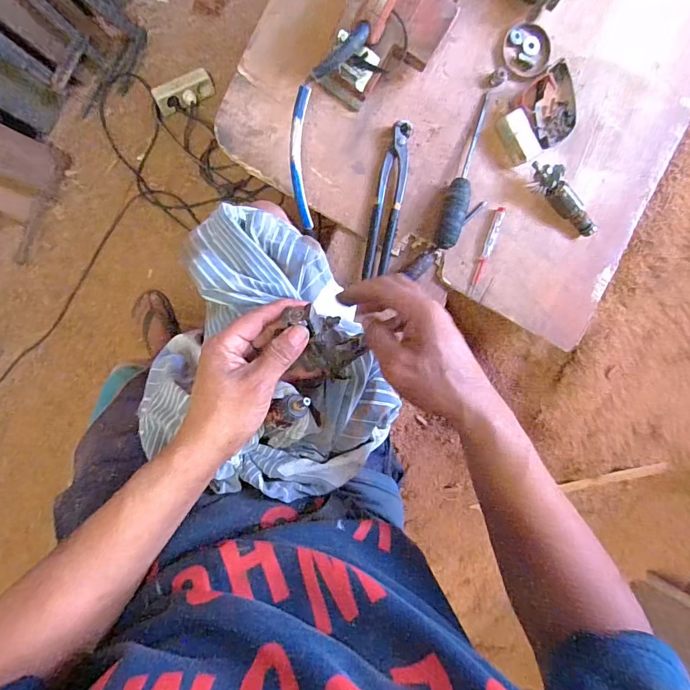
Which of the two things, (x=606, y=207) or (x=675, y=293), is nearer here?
(x=606, y=207)

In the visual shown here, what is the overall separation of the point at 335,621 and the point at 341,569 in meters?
0.032

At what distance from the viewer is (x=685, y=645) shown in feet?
2.650

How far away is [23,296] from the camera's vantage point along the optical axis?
3.844ft

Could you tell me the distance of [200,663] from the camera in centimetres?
24.8

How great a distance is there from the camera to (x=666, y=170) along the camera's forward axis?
681mm

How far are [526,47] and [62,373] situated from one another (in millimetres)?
1306

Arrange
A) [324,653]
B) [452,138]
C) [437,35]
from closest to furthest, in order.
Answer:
[324,653], [437,35], [452,138]

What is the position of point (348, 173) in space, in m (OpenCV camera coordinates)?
(0.005, -0.241, 0.591)

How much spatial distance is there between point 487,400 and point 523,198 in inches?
17.45

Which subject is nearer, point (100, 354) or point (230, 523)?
point (230, 523)

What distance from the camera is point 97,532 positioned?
0.314 metres

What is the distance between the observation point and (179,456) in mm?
319

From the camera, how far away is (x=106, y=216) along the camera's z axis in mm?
1179

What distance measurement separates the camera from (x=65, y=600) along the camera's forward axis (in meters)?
0.297

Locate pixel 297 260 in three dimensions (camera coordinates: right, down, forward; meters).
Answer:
(-0.054, -0.097, 0.482)

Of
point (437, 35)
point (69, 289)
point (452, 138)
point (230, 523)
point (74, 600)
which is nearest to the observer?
point (74, 600)

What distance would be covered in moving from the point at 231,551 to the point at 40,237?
1.204 metres

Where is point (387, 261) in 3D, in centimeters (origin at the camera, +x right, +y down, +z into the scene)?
(6.1, -11.8, 59.4)

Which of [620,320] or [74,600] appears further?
[620,320]

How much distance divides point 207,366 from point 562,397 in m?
0.660

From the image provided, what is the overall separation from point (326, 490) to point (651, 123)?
2.463 ft

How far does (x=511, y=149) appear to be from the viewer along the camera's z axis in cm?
60.9
